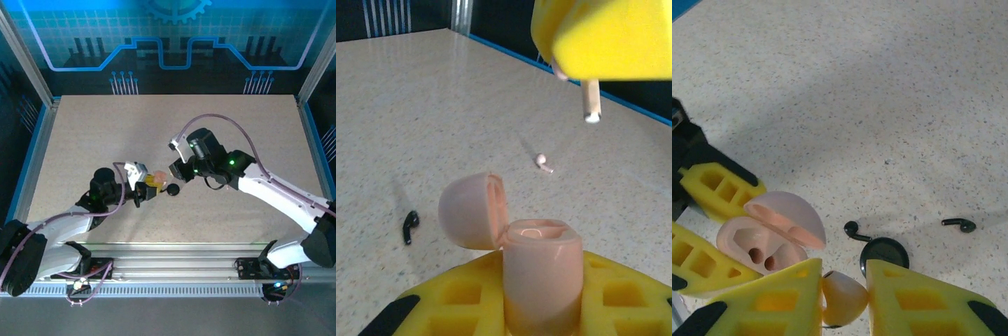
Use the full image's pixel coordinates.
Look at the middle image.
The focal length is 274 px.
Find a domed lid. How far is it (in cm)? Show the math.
Position in the image: (469, 210)
Edges: (469, 176), (477, 249)
Apparent size = sqrt((477 - 469)^2 + (249 - 176)^2) = 73 px
Real size ≈ 1.8 cm
Distance = focal length * real size / apparent size = 274 * 1.8 / 73 = 6.8 cm
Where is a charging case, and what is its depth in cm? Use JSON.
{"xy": [542, 269], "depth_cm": 5.9}
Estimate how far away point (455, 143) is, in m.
0.38
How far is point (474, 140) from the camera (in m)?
0.40
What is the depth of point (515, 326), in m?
0.06
